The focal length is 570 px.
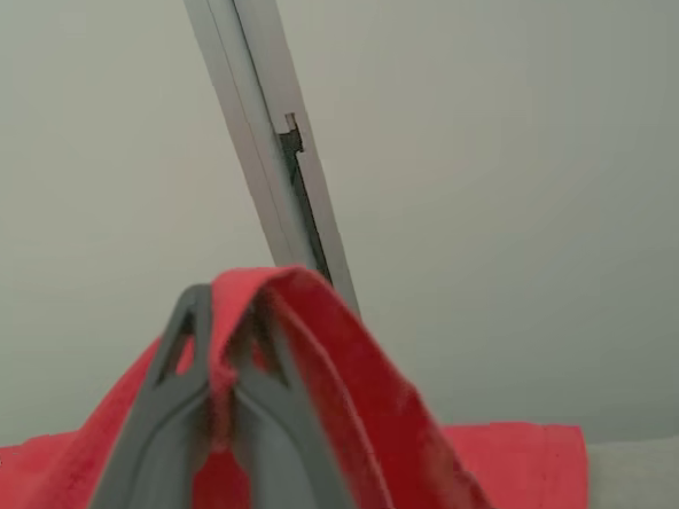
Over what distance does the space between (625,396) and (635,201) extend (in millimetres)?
189

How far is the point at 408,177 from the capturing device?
1.577 ft

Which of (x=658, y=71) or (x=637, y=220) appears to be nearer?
(x=658, y=71)

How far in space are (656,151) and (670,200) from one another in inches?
1.63

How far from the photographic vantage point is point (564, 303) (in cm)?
52.0

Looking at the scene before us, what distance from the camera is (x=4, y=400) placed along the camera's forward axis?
623 mm

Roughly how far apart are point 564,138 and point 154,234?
352 mm

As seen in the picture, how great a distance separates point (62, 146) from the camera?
1.584 ft

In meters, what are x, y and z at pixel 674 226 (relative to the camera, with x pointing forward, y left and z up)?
(0.485, -0.255, 0.021)

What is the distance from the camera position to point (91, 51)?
44.7cm

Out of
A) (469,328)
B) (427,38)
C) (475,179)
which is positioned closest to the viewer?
(427,38)

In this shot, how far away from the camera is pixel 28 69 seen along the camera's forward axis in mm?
454

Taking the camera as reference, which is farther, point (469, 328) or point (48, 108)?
point (469, 328)

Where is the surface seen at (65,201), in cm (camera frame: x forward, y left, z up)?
(50.6, 26.2, 5.3)

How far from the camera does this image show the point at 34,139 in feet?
1.577

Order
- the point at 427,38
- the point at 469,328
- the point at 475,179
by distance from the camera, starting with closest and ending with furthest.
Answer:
the point at 427,38, the point at 475,179, the point at 469,328

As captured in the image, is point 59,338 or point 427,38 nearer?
point 427,38

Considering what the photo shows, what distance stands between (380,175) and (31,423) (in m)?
0.517

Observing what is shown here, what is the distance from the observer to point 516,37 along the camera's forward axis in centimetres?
43.2

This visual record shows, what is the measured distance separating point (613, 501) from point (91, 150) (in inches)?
17.94

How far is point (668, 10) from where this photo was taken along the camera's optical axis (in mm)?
421

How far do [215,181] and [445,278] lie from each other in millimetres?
220

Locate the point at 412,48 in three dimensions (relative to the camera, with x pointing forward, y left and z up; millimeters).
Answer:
(438, -52, 153)
